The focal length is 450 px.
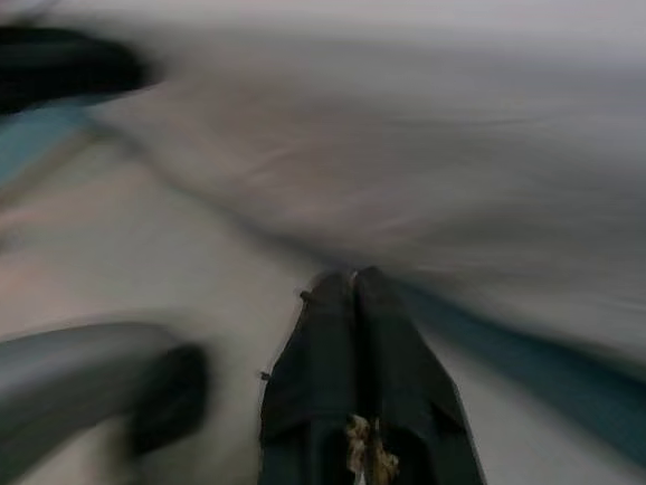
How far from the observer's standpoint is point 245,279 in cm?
83.1

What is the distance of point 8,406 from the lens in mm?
264

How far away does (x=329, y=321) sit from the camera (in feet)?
0.258

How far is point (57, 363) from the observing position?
29.7cm
